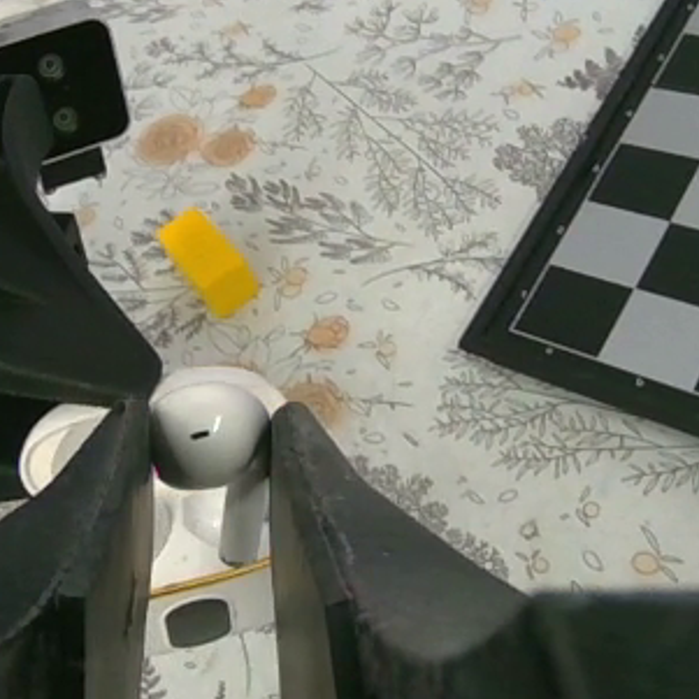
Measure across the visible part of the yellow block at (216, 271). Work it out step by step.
True span ≈ 5.6 cm
Opposite edges: (174, 218), (243, 305)
Span in pixels = sqrt((243 - 174)^2 + (305 - 218)^2) = 111 px
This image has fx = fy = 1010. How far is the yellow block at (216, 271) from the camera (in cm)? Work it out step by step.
Depth = focal length * true span / span in pixels = 1010 * 5.6 / 111 = 51.0 cm
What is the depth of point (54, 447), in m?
0.194
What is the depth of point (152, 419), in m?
0.143
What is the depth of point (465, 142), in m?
0.496
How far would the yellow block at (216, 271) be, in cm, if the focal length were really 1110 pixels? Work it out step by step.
Depth = focal length * true span / span in pixels = 1110 * 5.6 / 111 = 56.0 cm
